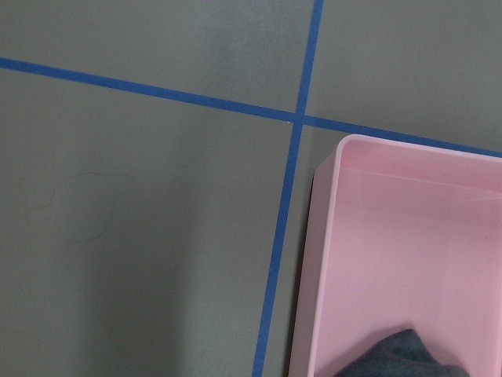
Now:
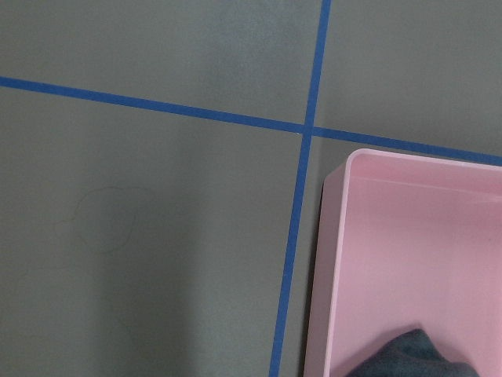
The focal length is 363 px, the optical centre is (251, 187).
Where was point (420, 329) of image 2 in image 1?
[412, 329]
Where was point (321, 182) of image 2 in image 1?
[311, 173]
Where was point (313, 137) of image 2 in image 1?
[304, 126]
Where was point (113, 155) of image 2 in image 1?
[93, 139]
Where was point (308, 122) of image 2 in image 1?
[299, 110]
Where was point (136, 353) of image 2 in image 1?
[112, 349]
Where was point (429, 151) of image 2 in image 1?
[424, 144]
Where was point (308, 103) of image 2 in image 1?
[300, 90]
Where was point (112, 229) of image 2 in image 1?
[90, 218]
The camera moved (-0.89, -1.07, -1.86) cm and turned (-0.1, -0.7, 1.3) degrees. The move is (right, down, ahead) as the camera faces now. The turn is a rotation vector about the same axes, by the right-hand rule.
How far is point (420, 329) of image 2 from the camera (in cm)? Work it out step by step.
In image 1: (412, 329)
Lens distortion: small
With the camera's turn undone = (412, 329) rotated by (0.1, 0.7, -1.3) degrees = (420, 325)
Parallax in y = 325 − 329 = -4 px, too small to triangulate
Estimated depth ≈ 39.1 cm
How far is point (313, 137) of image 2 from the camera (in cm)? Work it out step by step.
In image 1: (304, 126)
Lens distortion: small
With the camera's turn undone = (304, 126) rotated by (0.1, 0.7, -1.3) degrees = (307, 124)
Parallax in y = 124 − 137 = -13 px
Pixels from centre = 124 − 187 = -63 px
Depth = (focal length × move down − pixels from centre × move ahead) ÷ parallax = (363 × (-1.07) − (-63) × (-1.86)) ÷ (-13) = (-388.41 − 117.18) ÷ (-13) = -505.59 ÷ (-13) = 38.9 cm
